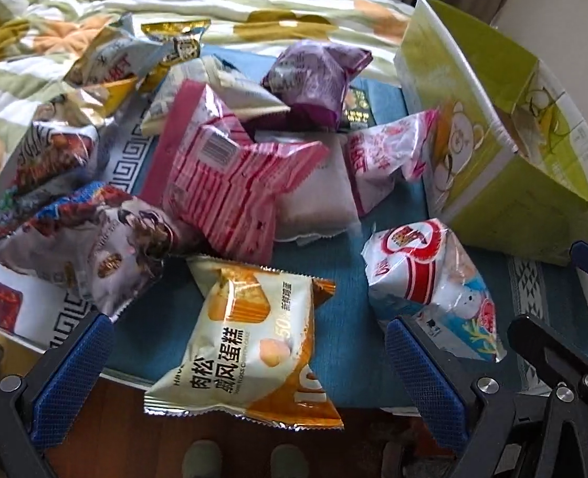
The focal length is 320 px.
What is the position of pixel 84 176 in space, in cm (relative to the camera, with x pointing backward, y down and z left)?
(-19.8, -4.5, 15.2)

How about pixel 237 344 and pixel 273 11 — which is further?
pixel 273 11

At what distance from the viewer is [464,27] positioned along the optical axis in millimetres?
360

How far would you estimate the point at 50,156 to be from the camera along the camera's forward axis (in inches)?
7.33

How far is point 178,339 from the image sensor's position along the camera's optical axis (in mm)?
218

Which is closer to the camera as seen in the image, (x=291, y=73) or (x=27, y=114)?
(x=291, y=73)

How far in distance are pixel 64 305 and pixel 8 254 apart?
7.3cm

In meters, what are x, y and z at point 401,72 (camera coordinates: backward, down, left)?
(-0.402, -0.233, -0.161)

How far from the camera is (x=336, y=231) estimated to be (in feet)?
0.866

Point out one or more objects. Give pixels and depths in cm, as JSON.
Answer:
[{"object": "red-and-white shrimp-chip bag", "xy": [430, 281], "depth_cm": 19.0}, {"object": "orange-and-white cake bag", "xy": [247, 349], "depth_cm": 16.3}, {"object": "pink striped bag", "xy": [236, 176], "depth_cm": 21.1}, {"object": "purple bag", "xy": [315, 81], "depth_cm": 27.0}, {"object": "blue cloth", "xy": [168, 339], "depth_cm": 21.7}]

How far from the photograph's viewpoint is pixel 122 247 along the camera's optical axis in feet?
0.541

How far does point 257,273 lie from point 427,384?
134 mm

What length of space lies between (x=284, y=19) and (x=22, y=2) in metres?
0.852

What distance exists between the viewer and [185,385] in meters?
0.151

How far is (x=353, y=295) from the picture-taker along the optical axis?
0.868ft

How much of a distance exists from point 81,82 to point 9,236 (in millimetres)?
213

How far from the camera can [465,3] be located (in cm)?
100.6

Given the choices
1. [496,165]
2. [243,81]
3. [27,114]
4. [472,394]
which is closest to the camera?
[472,394]
